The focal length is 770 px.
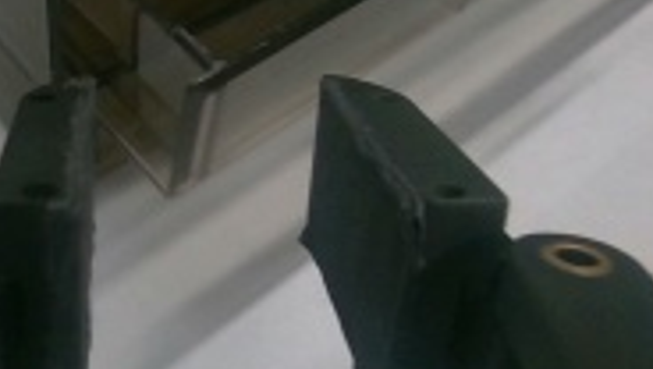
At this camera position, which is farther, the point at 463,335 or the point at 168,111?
the point at 168,111

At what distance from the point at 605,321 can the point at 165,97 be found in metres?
0.076

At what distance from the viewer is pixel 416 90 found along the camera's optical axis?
212mm

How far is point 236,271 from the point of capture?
0.169 m

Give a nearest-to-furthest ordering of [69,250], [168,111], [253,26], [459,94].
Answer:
1. [69,250]
2. [168,111]
3. [253,26]
4. [459,94]

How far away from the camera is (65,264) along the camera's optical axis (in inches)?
2.99

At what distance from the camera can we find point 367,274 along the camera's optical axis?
3.71 inches

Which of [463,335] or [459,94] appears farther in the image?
[459,94]

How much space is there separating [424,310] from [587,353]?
0.82 inches

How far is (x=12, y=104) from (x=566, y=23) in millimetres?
159

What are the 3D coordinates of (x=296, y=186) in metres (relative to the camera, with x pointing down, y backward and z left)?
(0.000, -0.185, 0.008)

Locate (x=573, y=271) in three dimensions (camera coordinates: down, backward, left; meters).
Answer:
(0.009, -0.081, -0.023)

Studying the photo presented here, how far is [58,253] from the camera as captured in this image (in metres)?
0.075

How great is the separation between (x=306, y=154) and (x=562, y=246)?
0.363ft

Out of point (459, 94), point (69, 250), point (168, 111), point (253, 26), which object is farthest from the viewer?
point (459, 94)

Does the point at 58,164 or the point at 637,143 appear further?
the point at 637,143

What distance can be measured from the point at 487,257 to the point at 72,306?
0.044 m

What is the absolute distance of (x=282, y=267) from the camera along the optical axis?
172 mm

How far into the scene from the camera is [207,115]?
121mm

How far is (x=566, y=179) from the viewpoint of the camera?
20.8 centimetres

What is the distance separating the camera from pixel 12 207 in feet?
0.238

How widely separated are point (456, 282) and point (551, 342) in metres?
0.016

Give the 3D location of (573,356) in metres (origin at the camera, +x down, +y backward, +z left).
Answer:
(0.014, -0.068, -0.020)
